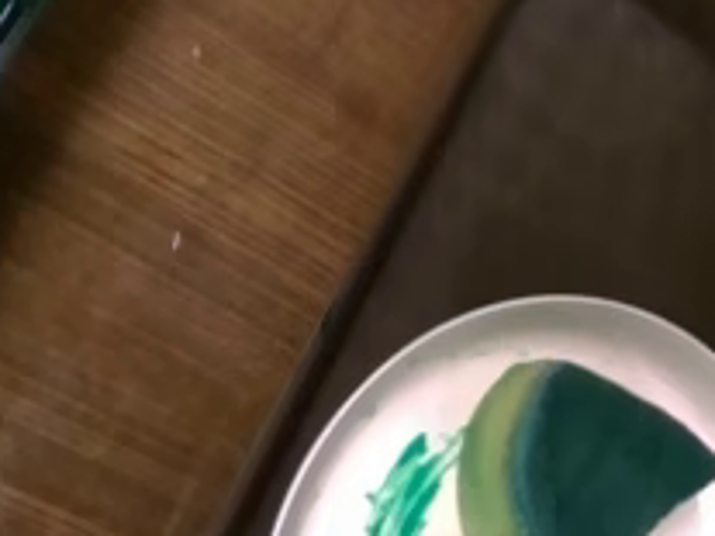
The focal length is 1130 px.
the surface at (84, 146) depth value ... 295 mm.
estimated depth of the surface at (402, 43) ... 331 mm.
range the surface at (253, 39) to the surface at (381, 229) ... 63 mm.
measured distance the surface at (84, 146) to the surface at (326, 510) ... 114 mm.
